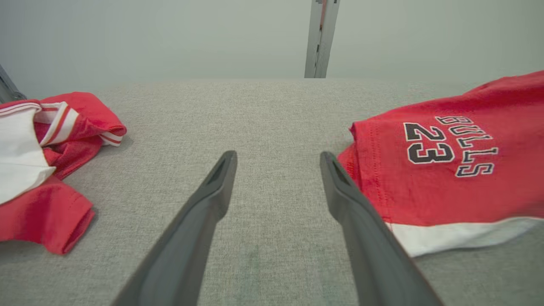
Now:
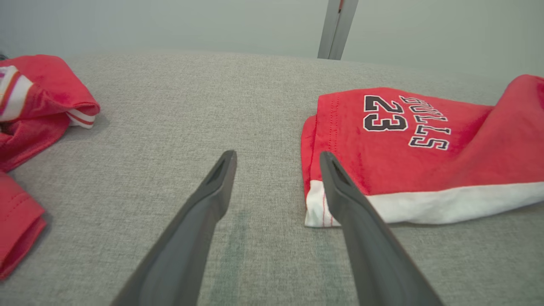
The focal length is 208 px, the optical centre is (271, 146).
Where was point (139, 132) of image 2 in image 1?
[157, 146]
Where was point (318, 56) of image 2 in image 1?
[305, 76]
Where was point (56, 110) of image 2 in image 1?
[95, 133]
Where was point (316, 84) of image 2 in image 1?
[297, 100]
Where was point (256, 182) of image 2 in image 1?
[249, 175]
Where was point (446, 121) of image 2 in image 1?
moved
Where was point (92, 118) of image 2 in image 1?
[120, 138]
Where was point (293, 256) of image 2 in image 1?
[277, 223]
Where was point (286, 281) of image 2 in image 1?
[273, 240]
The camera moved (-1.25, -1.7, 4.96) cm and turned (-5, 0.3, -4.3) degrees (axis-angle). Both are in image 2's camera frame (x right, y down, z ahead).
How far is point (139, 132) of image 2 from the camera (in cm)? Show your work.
Match in image 1: (157, 146)
Lens distortion: small
Without the rotation = (157, 146) rotated by (5, -0.3, 4.3) degrees = (156, 119)
Parallax in x = 156 - 139 = 17 px
Pixels from centre = 156 - 271 = -115 px
Depth = (focal length * move right - pixels from centre * move ahead) / parallax = (208 * (-1.25) - (-115) * 4.96) / 17 = (-260 - (-570.4)) / 17 = 310.4 / 17 = 18.3 cm
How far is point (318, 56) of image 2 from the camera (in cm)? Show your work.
Match in image 1: (305, 76)
Lens distortion: small
Without the rotation = (305, 76) rotated by (5, -0.3, 4.3) degrees = (311, 58)
Parallax in x = 311 - 318 = -7 px, too small to triangulate
Estimated depth ~ 61.4 cm
